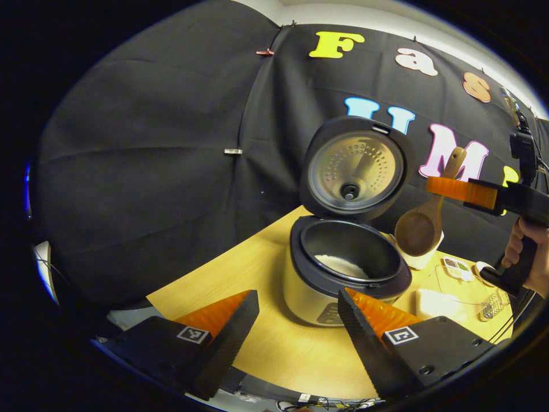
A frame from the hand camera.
Operator: depth from camera for pixel [405, 177]
[m]
Robot: approx. 0.314 m
Operator: Pixel [204, 164] and pixel [385, 135]: which one is nearer to the camera?
Robot: pixel [385, 135]
Operator: Let me know the depth of pixel [432, 134]. [m]
Robot: approx. 0.523 m
